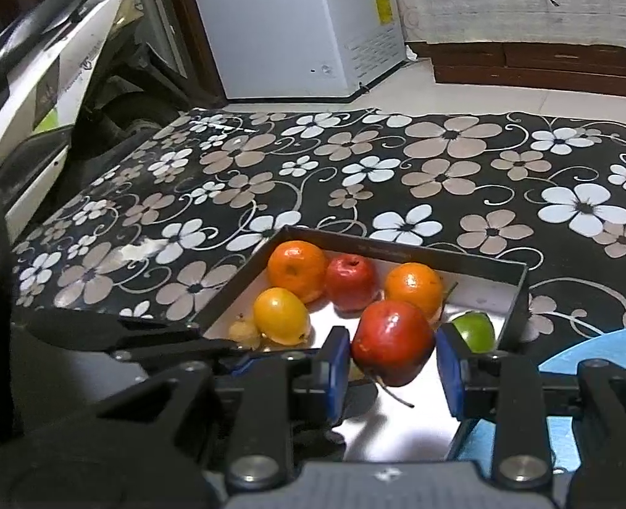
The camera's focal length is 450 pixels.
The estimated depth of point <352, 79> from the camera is 186.2 cm.
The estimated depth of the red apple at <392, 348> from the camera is 13.9 cm.
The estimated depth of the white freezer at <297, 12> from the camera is 172.2 cm.
